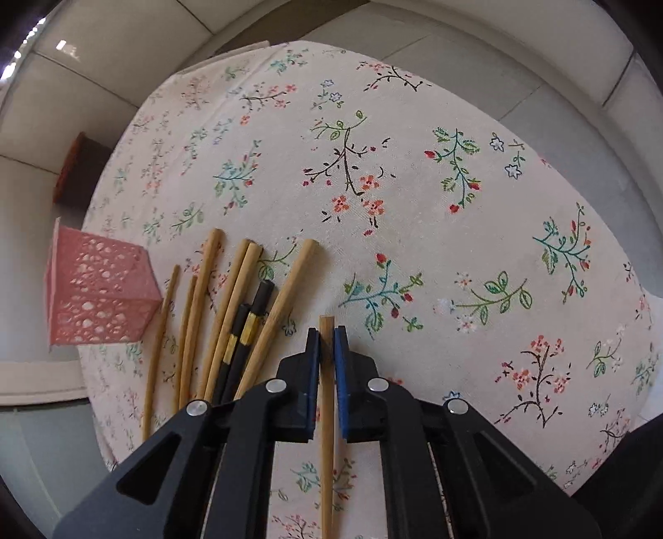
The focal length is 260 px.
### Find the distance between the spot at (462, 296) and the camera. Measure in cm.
roughly 11.5 centimeters

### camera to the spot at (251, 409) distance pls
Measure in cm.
roughly 6.3 centimeters

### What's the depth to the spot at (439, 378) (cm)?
roughly 11.4 centimeters

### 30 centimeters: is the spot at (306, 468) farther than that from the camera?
no

